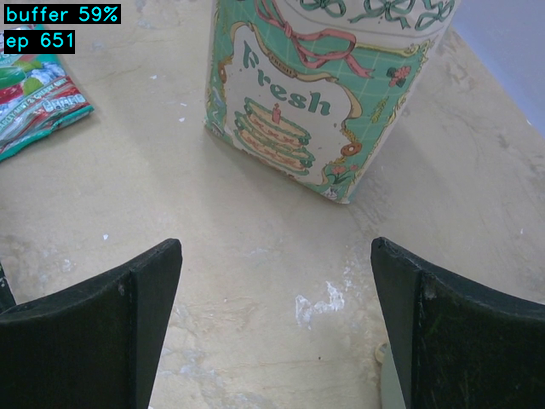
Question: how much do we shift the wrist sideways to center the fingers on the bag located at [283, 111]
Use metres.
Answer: 0.006 m to the right

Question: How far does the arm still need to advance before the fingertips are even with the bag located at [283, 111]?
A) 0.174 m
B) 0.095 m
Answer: A

